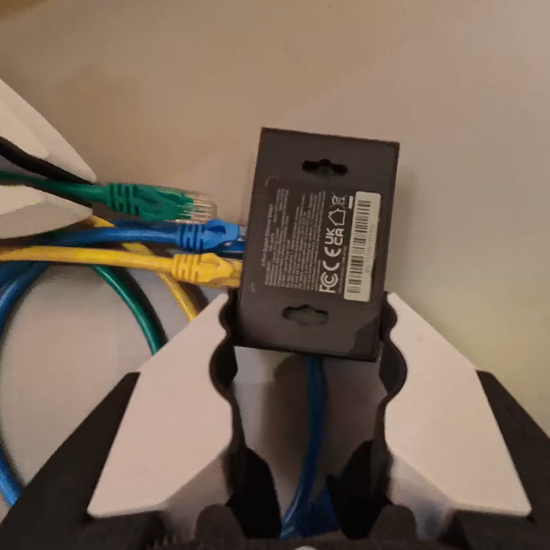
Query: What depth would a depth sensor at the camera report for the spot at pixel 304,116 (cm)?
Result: about 16.7 cm
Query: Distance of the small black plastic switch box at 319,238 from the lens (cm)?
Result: about 12.9 cm
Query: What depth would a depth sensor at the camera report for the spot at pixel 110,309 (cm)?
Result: about 16.9 cm
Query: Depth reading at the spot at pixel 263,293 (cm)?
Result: about 12.7 cm
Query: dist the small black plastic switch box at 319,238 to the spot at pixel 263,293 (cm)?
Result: about 2.9 cm
